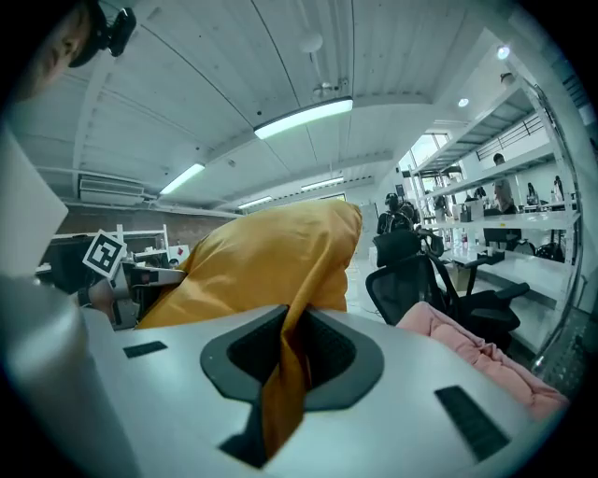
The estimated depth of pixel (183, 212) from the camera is 128.4 in.
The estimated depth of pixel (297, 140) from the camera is 87.8 in.
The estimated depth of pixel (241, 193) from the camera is 156.2 in.
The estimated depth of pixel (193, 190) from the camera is 122.8 in.
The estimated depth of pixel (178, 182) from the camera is 75.2 in.
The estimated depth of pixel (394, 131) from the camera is 80.4 in.
